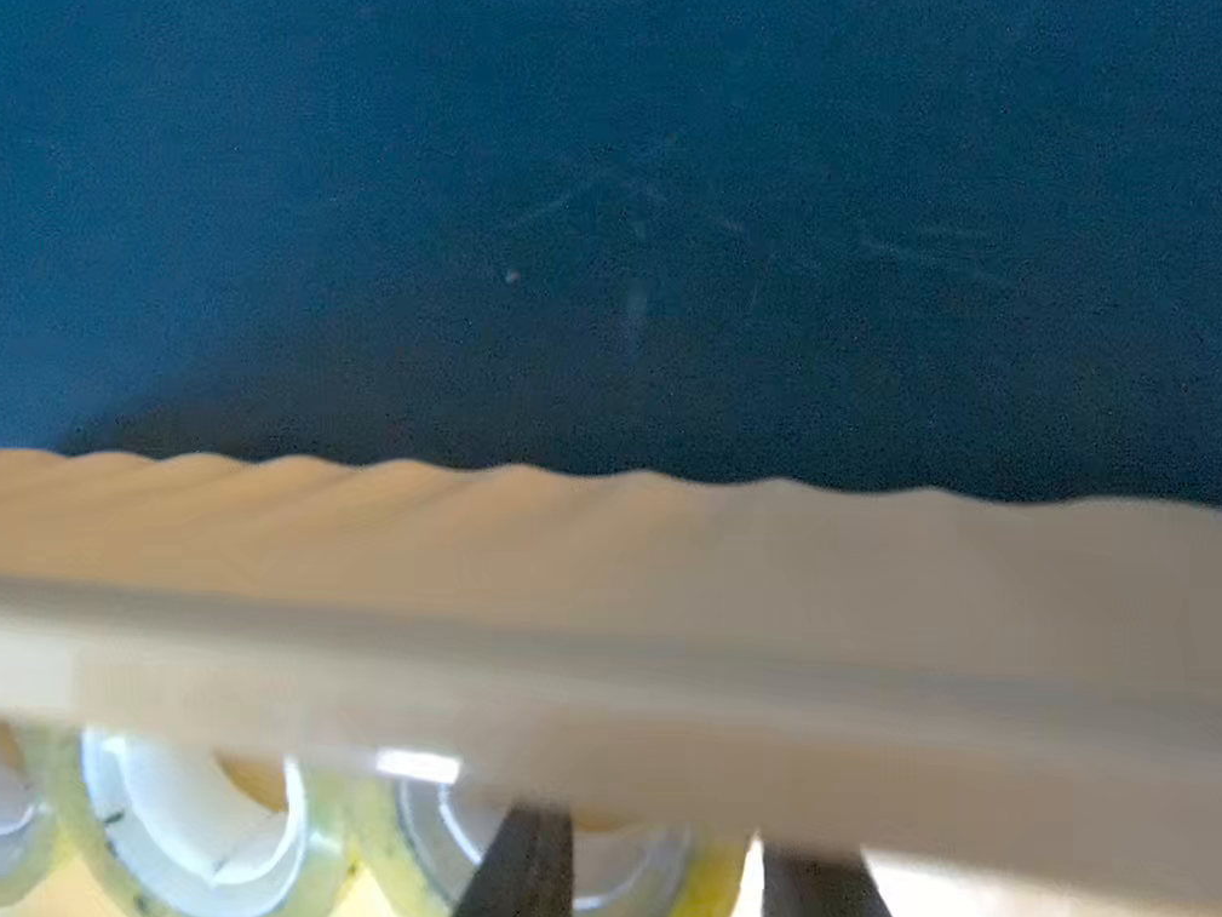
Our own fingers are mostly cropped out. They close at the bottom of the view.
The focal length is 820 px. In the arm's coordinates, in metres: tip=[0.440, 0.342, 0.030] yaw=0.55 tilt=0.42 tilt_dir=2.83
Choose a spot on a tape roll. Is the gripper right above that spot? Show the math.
Tape roll: at (659, 881)
Going straight down, the gripper lands at: (645, 866)
Offset right in the picture ≈ 0.005 m
Offset up in the picture ≈ 0.005 m
Picture right, in the arm's axes = (cos(yaw), sin(yaw)) = (cos(0.55), sin(0.55)) = (0.853, 0.523)
Picture up, in the arm's axes = (-sin(yaw), cos(yaw)) = (-0.523, 0.853)
Move = offset right × picture right + offset up × picture up = 0.005 × (0.853, 0.523) + 0.005 × (-0.523, 0.853) = (0.002, 0.007) m
Goal = tip + move = (0.440, 0.342) + (0.002, 0.007) = (0.442, 0.349) m
Distance to move = √(0.002² + 0.007²) = 0.007 m
Lined up (within 0.02 m)? 0.007 < 0.02, so yes
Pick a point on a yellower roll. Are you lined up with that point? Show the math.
Yellower roll: at (214, 844)
Going straight down, the gripper lands at: (645, 866)
Offset right in the picture ≈ -0.055 m
Offset up in the picture ≈ -0.004 m
Picture right, in the arm's axes = (cos(yaw), sin(yaw)) = (cos(0.55), sin(0.55)) = (0.853, 0.523)
Picture up, in the arm's axes = (-sin(yaw), cos(yaw)) = (-0.523, 0.853)
Move = offset right × picture right + offset up × picture up = -0.055 × (0.853, 0.523) + (-0.004) × (-0.523, 0.853) = (-0.045, -0.032) m
Goal = tip + move = (0.440, 0.342) + (-0.045, -0.032) = (0.395, 0.310) m
Distance to move = √((-0.045)² + (-0.032)²) = 0.055 m
Lined up (within 0.02 m)? 0.055 ≥ 0.02, so no
